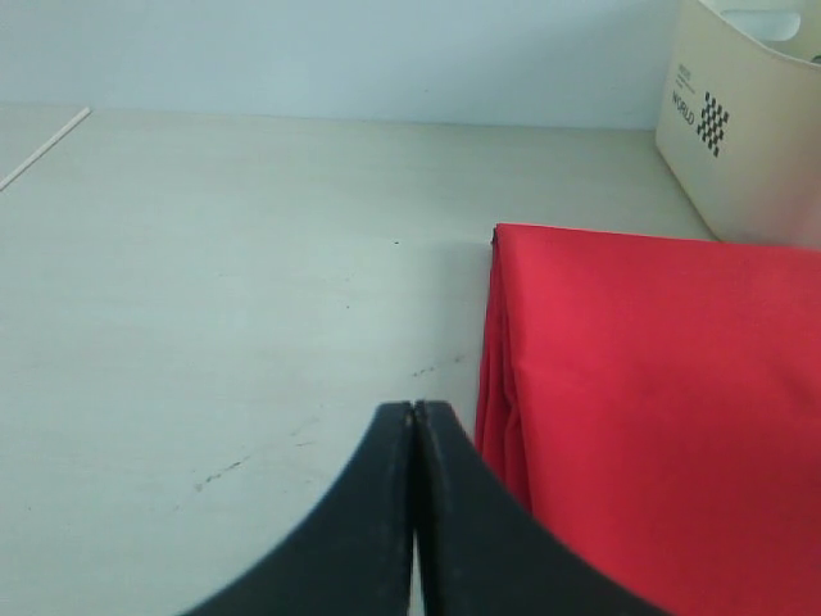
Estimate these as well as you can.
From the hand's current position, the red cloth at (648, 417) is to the right.
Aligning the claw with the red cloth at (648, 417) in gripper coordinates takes 12.0 cm right and 10.7 cm down.
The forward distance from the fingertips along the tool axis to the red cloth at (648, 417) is 17.7 cm.
